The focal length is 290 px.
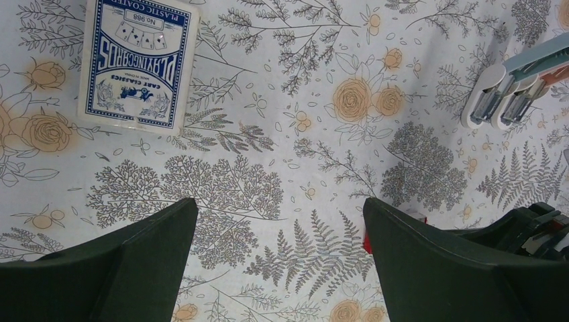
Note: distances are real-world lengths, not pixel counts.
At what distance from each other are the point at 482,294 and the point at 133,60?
0.214 meters

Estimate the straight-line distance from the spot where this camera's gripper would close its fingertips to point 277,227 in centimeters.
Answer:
13.0

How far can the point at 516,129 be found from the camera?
34.0cm

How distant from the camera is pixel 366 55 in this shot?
25.9 cm

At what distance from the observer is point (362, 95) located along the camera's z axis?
268 millimetres

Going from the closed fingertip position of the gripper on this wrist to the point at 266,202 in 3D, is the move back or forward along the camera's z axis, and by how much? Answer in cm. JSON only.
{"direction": "forward", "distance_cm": 11.4}

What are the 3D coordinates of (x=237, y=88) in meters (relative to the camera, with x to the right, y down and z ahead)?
(-0.039, -0.061, 0.232)

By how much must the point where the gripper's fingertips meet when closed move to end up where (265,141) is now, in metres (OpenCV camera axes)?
(-0.015, -0.038, 0.100)

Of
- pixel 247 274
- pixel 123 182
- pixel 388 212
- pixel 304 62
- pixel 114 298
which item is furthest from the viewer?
pixel 247 274

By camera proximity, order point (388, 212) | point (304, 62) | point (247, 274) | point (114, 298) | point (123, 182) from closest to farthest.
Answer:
point (114, 298), point (388, 212), point (123, 182), point (304, 62), point (247, 274)

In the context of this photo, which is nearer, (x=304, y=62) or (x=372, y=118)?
(x=304, y=62)

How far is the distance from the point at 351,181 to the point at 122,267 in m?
0.234

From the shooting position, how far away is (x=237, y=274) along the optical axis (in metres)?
0.272

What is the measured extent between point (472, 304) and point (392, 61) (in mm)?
248

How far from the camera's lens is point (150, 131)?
20.3 cm

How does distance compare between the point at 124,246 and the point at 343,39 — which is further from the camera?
the point at 343,39

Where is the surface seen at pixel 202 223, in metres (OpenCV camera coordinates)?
(-0.072, 0.052, 0.250)

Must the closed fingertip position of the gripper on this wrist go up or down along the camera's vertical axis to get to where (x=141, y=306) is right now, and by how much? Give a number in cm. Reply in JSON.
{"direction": "down", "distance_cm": 2.6}

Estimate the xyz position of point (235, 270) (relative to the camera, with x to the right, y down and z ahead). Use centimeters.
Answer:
(-4.7, 10.0, 27.0)

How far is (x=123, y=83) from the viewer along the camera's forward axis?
19.0 centimetres

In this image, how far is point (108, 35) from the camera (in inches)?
7.13

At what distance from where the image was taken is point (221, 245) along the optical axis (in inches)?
10.24

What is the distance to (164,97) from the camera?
0.656 ft

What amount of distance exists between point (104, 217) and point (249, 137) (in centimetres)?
13.1

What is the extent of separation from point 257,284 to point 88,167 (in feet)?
0.591

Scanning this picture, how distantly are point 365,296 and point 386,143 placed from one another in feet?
0.579
